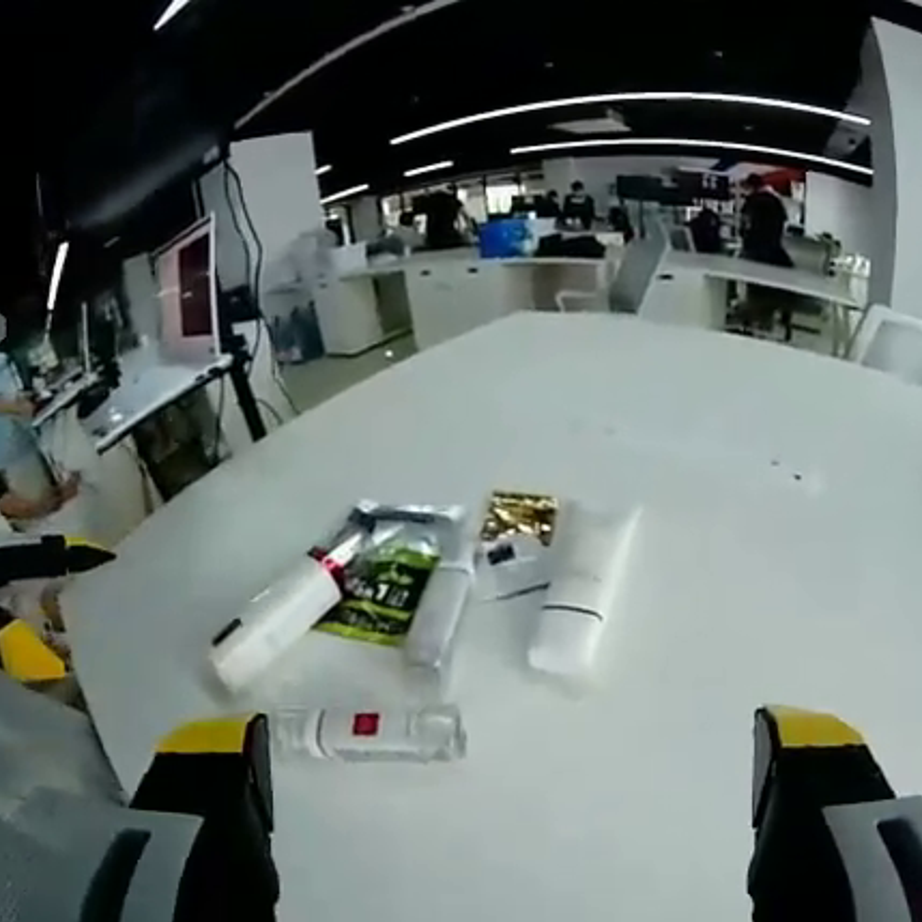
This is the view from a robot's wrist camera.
direction to move the white Revitalift tube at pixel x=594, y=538 to reach the white bottle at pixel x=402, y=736, left or right: left
The vertical direction in the picture that takes the white bottle to the white Revitalift tube is up.
Against the white Revitalift tube, in depth from the camera, the white bottle is closer.
